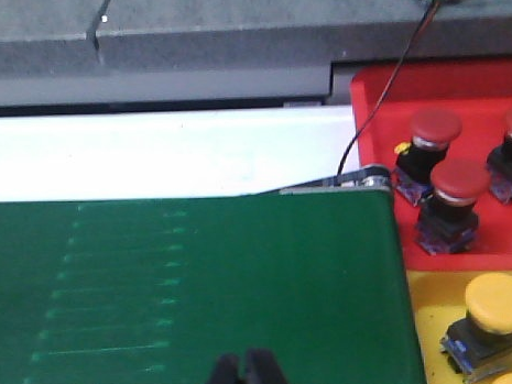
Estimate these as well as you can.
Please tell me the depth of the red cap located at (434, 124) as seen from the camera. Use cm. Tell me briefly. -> Along the camera's viewing axis, the red cap located at (434, 124) is 39.7 cm out.
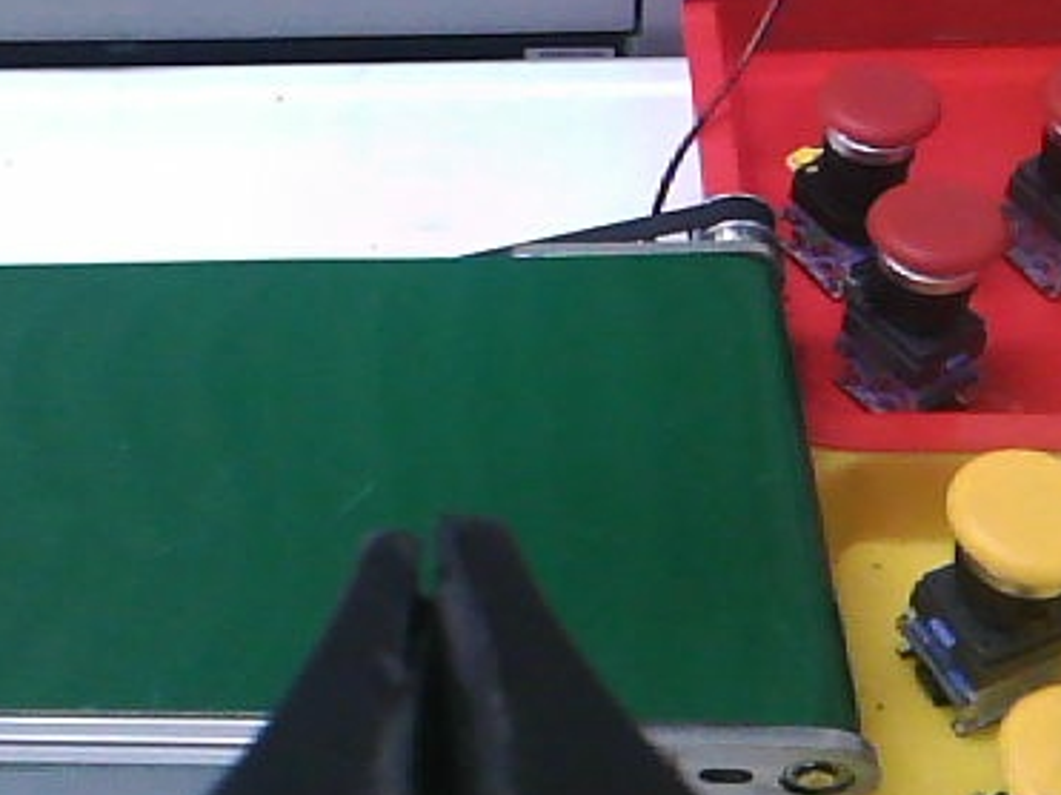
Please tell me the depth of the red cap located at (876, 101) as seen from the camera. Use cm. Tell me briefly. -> Along the camera's viewing axis, the red cap located at (876, 101) is 44.1 cm out.
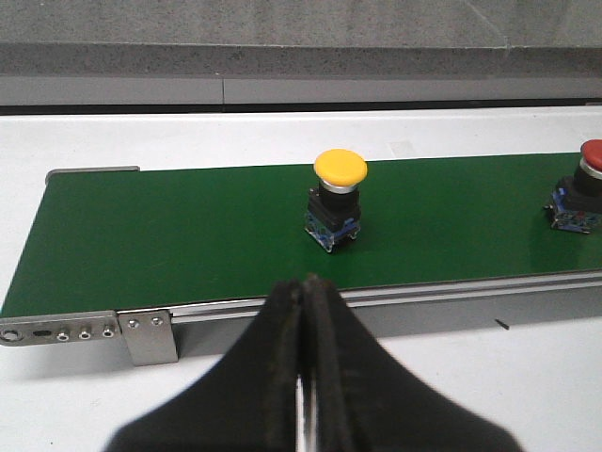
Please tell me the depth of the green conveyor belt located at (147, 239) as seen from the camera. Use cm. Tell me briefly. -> Along the camera's viewing axis, the green conveyor belt located at (147, 239) is 36.3 cm out.
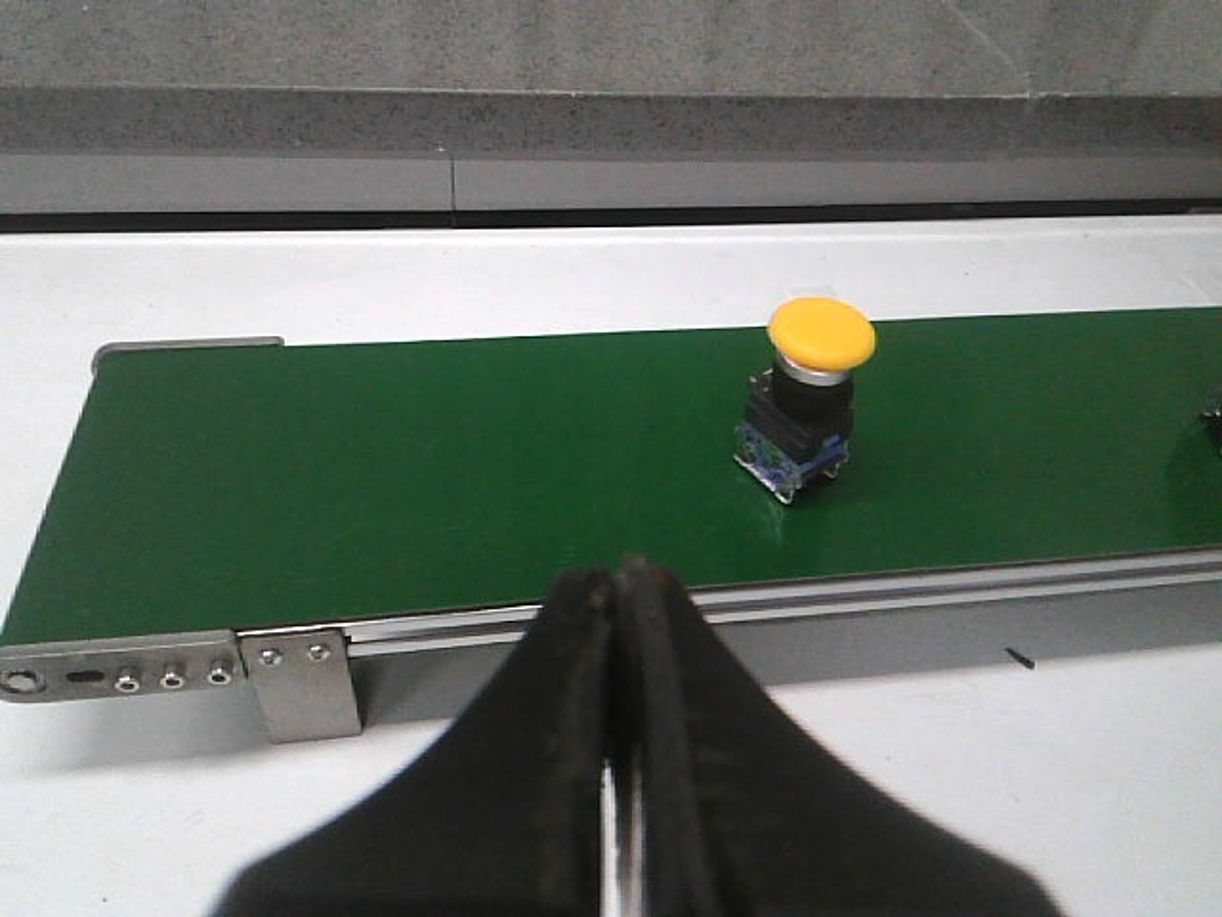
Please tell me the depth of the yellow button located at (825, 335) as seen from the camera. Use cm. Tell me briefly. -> Along the camera's viewing axis, the yellow button located at (825, 335) is 33.9 cm out.
